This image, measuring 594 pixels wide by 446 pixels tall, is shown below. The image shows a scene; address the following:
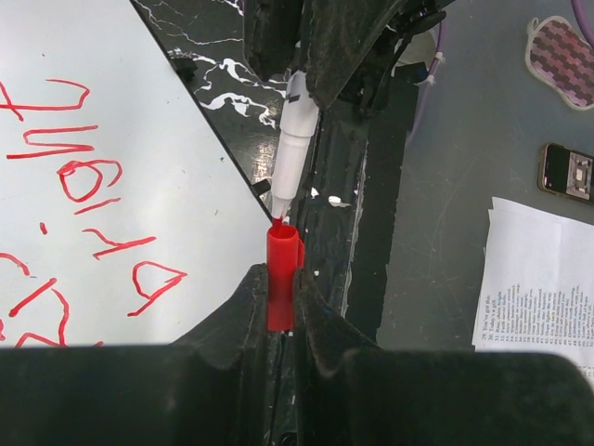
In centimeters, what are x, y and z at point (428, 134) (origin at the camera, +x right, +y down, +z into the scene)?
(17.7, -11.9, 54.6)

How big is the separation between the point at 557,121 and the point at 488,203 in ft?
0.631

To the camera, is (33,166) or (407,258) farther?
(407,258)

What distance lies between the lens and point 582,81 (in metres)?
0.622

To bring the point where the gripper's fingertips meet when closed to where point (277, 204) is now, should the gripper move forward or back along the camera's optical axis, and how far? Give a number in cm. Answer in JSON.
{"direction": "back", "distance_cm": 2.1}

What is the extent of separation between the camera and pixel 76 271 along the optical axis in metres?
0.274

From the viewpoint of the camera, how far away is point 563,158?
0.614m

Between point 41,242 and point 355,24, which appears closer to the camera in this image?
point 355,24

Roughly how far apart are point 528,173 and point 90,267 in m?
0.596

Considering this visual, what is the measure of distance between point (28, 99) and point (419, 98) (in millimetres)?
450

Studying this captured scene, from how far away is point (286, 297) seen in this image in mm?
138

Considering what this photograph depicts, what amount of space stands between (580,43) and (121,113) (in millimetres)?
667

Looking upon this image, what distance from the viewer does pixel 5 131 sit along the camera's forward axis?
0.274 metres

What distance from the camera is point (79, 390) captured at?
3.1cm

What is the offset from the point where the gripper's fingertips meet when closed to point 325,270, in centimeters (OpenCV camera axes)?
(4.0, 3.9, 33.8)

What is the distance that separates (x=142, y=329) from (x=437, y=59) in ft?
1.657

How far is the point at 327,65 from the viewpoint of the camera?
0.290 ft

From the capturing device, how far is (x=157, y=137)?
364 mm

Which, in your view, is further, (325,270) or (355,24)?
(325,270)

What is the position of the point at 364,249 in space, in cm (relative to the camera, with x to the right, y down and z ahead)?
(8.4, 3.3, 50.4)

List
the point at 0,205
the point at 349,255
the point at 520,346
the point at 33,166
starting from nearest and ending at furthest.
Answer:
1. the point at 0,205
2. the point at 33,166
3. the point at 349,255
4. the point at 520,346

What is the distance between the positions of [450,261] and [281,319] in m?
0.460

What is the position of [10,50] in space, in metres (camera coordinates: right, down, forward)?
(-0.219, -0.131, 0.298)

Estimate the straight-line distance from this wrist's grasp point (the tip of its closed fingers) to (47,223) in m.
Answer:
0.209

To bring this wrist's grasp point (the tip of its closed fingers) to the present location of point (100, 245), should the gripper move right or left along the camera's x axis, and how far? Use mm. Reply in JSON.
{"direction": "left", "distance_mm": 139}

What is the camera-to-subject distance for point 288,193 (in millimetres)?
124

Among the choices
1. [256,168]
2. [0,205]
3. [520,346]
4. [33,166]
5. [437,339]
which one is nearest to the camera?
[0,205]
